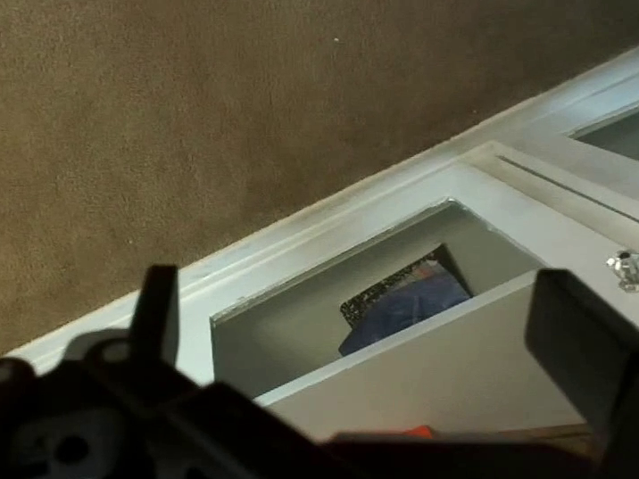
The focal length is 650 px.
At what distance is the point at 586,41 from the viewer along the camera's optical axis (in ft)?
3.59

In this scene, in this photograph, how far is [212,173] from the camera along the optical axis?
3.385ft

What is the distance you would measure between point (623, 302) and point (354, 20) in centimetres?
57.6

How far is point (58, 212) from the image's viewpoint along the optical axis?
3.277ft

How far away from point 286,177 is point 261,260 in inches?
5.64

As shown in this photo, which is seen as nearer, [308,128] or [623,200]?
[623,200]

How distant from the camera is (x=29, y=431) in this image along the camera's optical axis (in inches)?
4.01

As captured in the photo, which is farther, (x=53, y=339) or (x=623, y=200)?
(x=53, y=339)

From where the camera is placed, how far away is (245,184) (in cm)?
104.9

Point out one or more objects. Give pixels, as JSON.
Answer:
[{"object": "clear glass knob", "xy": [628, 269]}]

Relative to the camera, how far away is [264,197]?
1063mm

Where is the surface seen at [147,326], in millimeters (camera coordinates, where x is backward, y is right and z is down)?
(-125, -33, 17)

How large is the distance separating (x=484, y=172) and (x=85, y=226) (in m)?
0.61

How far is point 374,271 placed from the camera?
1.02m

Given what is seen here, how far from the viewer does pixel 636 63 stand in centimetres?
106.8

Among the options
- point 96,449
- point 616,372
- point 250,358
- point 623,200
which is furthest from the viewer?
point 250,358

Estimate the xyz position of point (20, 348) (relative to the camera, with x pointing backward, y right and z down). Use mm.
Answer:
(-1056, -506, 185)

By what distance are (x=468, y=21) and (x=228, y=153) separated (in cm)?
42.2
